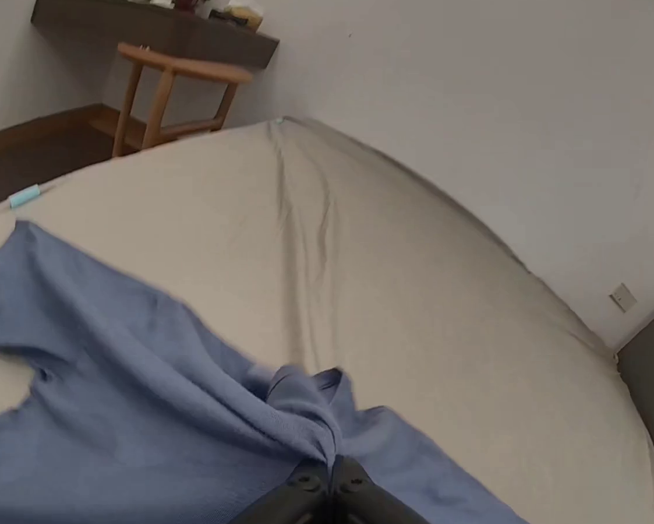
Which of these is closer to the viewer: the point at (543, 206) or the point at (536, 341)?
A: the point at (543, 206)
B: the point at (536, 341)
B

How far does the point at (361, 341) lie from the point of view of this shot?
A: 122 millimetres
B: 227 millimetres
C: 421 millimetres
C

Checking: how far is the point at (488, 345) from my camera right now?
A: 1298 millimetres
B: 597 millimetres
B

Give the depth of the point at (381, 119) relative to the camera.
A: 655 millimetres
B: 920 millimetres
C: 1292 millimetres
C

